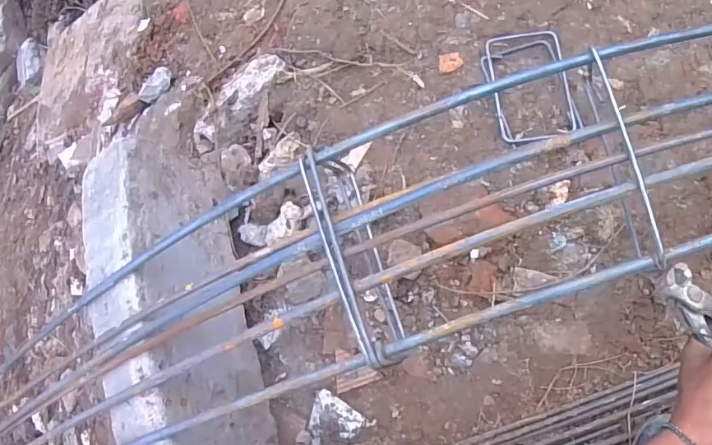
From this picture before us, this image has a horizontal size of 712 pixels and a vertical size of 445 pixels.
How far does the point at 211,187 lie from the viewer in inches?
27.18

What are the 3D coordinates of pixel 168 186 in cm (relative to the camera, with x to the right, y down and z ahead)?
(-23.5, -5.4, 60.1)

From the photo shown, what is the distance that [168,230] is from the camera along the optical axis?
22.60 inches

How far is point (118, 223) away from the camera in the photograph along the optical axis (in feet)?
1.737

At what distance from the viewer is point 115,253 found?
52.1 centimetres

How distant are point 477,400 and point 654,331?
234mm

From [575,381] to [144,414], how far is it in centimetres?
48.9

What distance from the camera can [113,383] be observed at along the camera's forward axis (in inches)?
19.52

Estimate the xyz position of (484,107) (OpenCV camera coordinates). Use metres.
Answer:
(0.154, -0.149, 0.619)

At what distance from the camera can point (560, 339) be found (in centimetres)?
54.9

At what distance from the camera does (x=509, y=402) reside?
552mm

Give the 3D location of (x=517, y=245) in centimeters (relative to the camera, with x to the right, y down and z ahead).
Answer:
(19.0, 2.6, 57.8)

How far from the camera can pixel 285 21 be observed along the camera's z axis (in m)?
0.773

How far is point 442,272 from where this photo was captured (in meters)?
0.605
